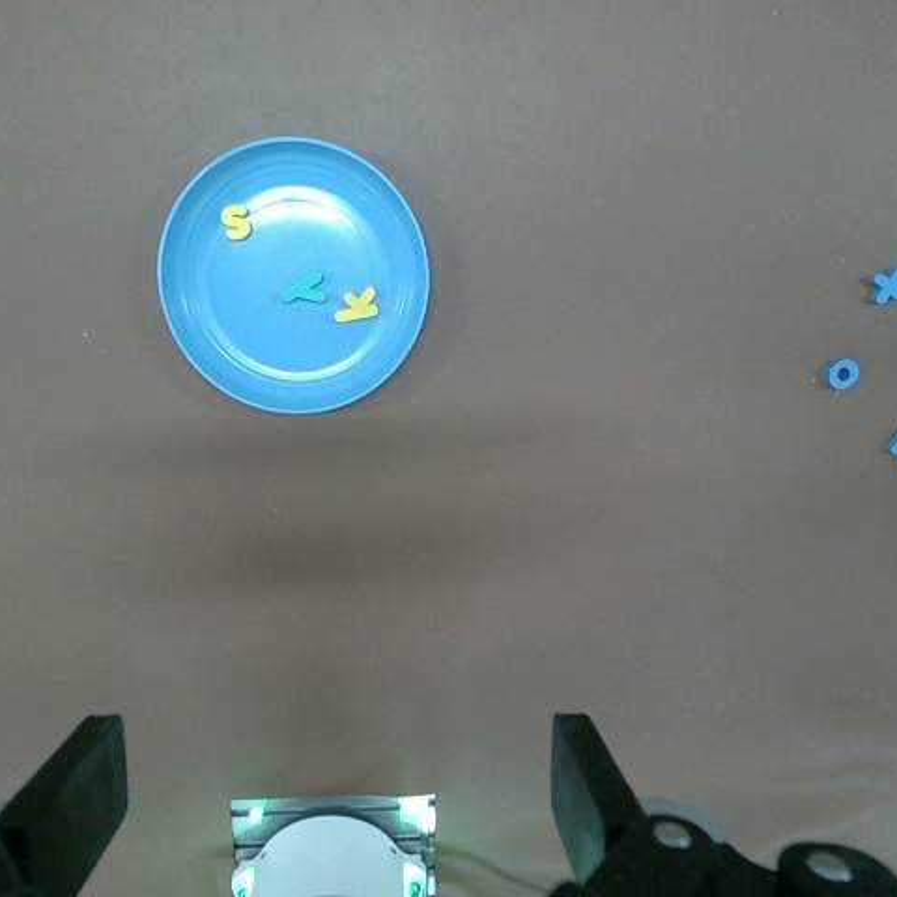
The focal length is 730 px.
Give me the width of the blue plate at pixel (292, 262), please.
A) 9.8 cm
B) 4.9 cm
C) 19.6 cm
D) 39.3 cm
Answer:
C
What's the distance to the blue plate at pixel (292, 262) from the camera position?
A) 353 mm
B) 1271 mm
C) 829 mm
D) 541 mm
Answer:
D
